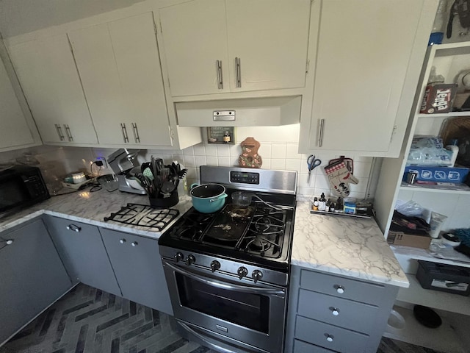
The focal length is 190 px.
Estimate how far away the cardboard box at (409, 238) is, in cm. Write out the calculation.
Edges: (387, 236), (430, 242)
True size across the line of sight ≈ 26.3 cm
Size in pixels = √((430 - 387)² + (242 - 236)²) = 43 px
Distance = focal length · true size / size in pixels = 190 · 26.3 / 43 = 116.2 cm
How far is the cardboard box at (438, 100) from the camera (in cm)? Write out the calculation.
Edges: (419, 112), (456, 84)
True size across the line of sight ≈ 21.1 cm
Size in pixels = √((456 - 419)² + (112 - 84)²) = 46 px
Distance = focal length · true size / size in pixels = 190 · 21.1 / 46 = 87.2 cm
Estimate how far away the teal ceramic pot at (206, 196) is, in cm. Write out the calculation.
Edges: (190, 195), (227, 195)
True size across the line of sight ≈ 25.7 cm
Size in pixels = 227 - 190 = 37 px
Distance = focal length · true size / size in pixels = 190 · 25.7 / 37 = 132.0 cm
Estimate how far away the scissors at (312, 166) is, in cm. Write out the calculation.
Edges: (320, 160), (307, 183)
True size across the line of sight ≈ 18.9 cm
Size in pixels = √((320 - 307)² + (183 - 160)²) = 26 px
Distance = focal length · true size / size in pixels = 190 · 18.9 / 26 = 138.1 cm
